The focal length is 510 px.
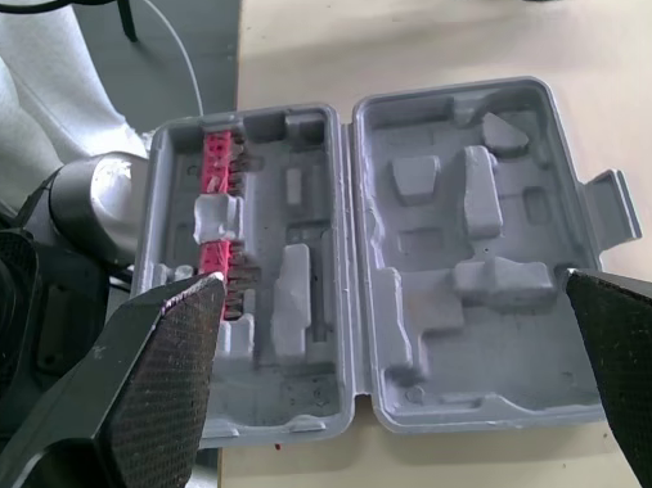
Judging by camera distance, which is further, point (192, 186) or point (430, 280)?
point (192, 186)

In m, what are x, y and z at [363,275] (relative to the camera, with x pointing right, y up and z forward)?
(0.020, -0.017, 0.268)

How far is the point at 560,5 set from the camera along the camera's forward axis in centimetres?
34.2

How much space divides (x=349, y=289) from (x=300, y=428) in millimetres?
73

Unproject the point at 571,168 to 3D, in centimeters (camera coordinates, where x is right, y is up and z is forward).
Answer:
(13.4, 4.1, 26.7)

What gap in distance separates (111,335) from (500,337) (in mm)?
222

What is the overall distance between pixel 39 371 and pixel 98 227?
13.2 centimetres

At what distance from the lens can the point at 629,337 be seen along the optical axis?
77mm

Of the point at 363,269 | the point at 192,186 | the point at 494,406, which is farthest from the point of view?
the point at 192,186

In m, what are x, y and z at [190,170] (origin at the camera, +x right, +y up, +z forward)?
(-0.088, 0.048, 0.334)

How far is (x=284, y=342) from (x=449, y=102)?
0.578ft

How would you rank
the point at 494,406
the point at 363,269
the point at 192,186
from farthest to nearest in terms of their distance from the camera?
the point at 192,186 > the point at 363,269 > the point at 494,406

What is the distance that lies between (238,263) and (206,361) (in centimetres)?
20.4

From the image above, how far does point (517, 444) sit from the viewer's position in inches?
8.94

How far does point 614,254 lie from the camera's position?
10.23 inches

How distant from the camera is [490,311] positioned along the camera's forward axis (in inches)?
10.31

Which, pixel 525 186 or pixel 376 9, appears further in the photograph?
pixel 376 9

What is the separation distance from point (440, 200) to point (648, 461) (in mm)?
228

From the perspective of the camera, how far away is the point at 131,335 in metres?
0.071

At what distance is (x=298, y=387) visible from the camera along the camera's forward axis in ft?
0.840

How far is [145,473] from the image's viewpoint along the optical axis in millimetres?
66

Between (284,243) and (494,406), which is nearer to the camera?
(494,406)

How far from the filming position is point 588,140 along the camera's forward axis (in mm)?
293
